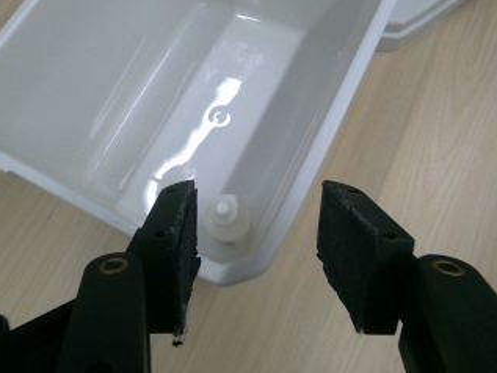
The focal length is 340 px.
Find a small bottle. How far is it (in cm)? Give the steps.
Position in the image: (224, 220)
Opposite edges: (209, 235), (244, 205)
Span in pixels = sqrt((244 - 209)^2 + (235 - 205)^2) = 46 px
True span ≈ 3.4 cm
Distance = focal length * true span / span in pixels = 340 * 3.4 / 46 = 25.1 cm
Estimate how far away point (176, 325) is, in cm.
7.7
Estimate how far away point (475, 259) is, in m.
0.255
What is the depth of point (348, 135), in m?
0.290
